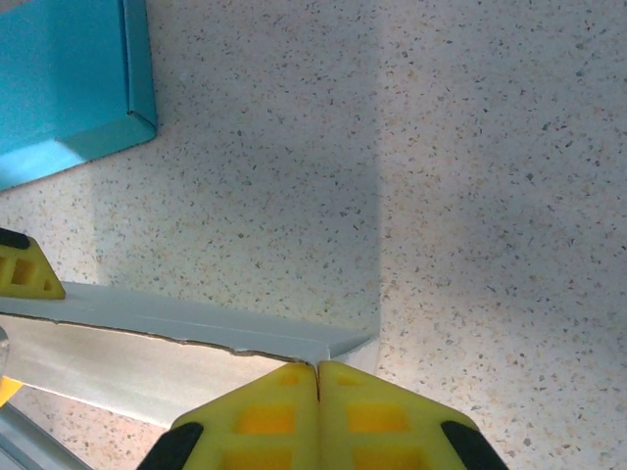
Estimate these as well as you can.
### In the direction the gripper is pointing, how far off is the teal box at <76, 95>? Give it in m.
~0.227 meters

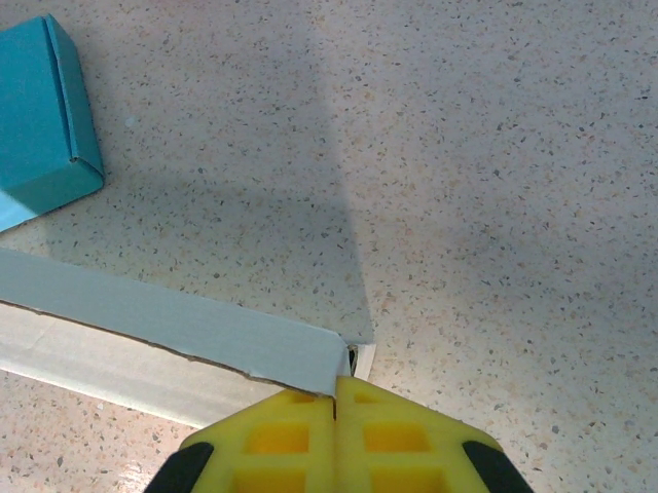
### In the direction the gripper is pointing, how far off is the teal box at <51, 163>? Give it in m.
~0.180 meters

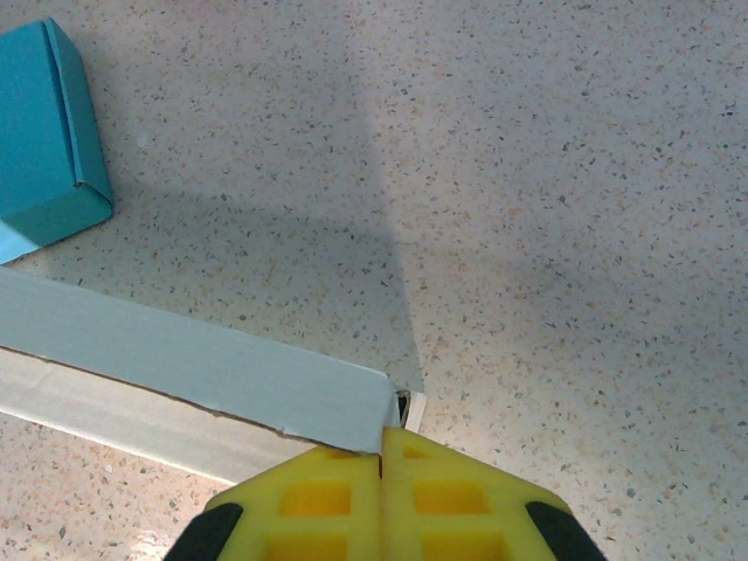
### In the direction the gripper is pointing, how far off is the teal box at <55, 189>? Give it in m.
~0.176 meters

